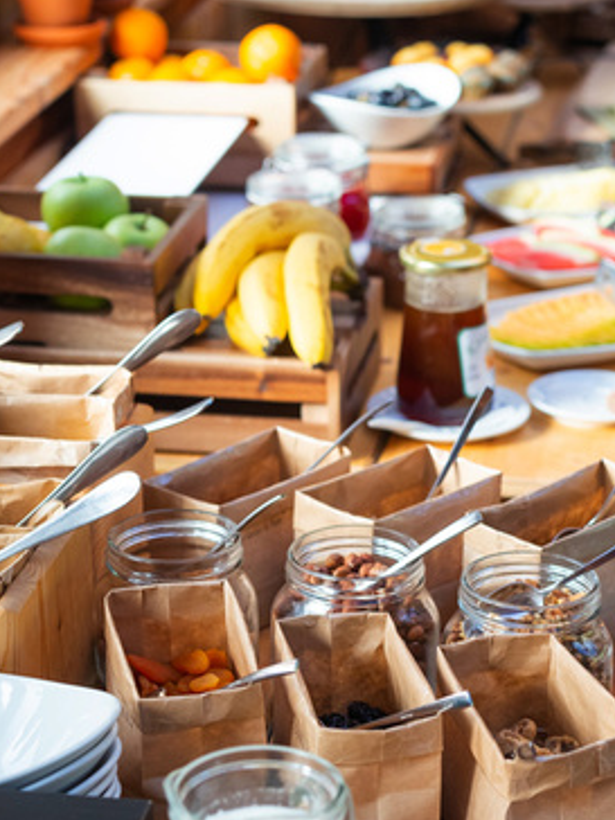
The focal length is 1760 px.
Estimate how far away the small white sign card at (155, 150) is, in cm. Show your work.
Opposite edges: (38, 188), (246, 119)
True size ~ 27.8 cm
Apparent size = sqrt((246 - 38)**2 + (188 - 119)**2) = 219 px
Depth = focal length * true size / apparent size = 1760 * 27.8 / 219 = 223.4 cm
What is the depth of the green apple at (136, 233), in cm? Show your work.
Opposite edges: (104, 226), (168, 231)
True size ~ 6.8 cm
Apparent size = sqrt((168 - 104)**2 + (231 - 226)**2) = 64 px
Depth = focal length * true size / apparent size = 1760 * 6.8 / 64 = 187.0 cm
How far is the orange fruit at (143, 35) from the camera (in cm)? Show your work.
Opposite edges: (111, 36), (168, 36)
True size ~ 8.3 cm
Apparent size = 168 - 111 = 57 px
Depth = focal length * true size / apparent size = 1760 * 8.3 / 57 = 256.3 cm
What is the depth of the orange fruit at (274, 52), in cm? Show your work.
Opposite edges: (238, 52), (302, 52)
True size ~ 9.0 cm
Apparent size = 302 - 238 = 64 px
Depth = focal length * true size / apparent size = 1760 * 9.0 / 64 = 247.5 cm
